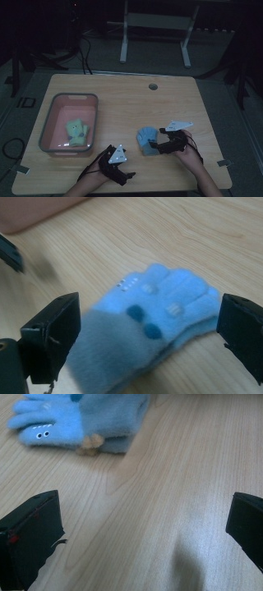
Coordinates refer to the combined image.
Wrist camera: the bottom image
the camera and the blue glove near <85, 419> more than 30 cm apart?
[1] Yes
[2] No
2
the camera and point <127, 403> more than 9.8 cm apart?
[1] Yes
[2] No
1
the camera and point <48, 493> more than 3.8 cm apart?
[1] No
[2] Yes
2
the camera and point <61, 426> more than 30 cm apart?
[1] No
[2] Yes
1
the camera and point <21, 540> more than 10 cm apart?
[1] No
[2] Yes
1
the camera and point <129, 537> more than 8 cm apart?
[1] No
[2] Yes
2
